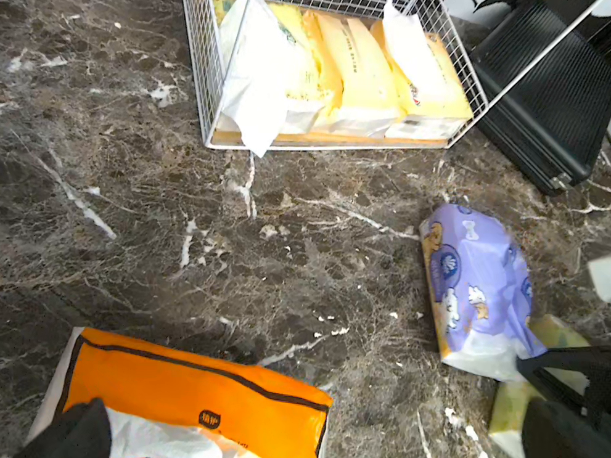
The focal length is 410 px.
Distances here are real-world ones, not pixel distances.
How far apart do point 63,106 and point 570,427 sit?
394 millimetres

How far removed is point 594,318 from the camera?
19.16 inches

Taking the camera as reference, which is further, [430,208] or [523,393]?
[430,208]

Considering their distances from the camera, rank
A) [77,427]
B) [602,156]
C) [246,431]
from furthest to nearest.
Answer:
1. [602,156]
2. [246,431]
3. [77,427]

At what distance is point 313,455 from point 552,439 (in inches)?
7.42

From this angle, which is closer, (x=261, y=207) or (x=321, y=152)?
(x=261, y=207)

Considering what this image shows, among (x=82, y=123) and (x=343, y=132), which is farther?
(x=343, y=132)

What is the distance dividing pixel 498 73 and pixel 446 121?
0.429 ft

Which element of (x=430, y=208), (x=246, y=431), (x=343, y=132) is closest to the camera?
(x=246, y=431)

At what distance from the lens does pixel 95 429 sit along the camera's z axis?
0.097m

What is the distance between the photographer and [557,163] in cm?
50.3

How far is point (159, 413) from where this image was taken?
0.708 ft

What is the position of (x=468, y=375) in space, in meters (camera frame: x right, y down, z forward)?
(0.154, 0.126, 0.395)

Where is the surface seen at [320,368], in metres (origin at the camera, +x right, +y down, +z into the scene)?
(0.013, 0.104, 0.348)

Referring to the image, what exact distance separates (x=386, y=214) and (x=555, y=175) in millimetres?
254

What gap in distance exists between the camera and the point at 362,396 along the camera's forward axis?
35.1 cm

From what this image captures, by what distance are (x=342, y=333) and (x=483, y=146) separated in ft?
1.075

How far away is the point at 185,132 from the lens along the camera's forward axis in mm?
385

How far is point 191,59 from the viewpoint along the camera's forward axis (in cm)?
41.3

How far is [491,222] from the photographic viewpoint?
1.330 ft

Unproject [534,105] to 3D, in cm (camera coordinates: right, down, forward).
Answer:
(29.6, -15.1, 51.0)

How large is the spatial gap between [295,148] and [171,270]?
0.166 metres

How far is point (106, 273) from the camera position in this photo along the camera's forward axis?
317 millimetres
